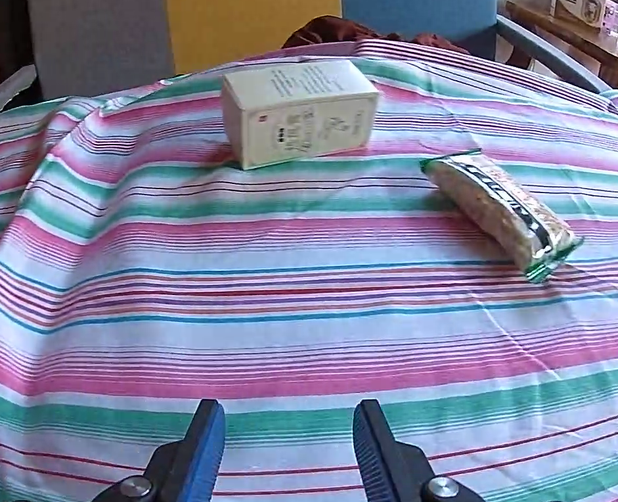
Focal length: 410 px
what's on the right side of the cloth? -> a packet with green ends, likely a snack
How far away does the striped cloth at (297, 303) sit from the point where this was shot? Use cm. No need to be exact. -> 19 cm
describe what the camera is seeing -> A gripper's two fingers point toward a striped cloth with a pale printed box and a packaged snack lying on it.
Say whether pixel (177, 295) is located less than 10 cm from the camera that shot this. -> No
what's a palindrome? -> It's a word or phrase that reads the same forwards and backwards, like "level".
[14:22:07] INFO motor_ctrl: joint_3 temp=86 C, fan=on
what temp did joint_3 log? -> 86 C
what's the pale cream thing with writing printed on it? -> a small box
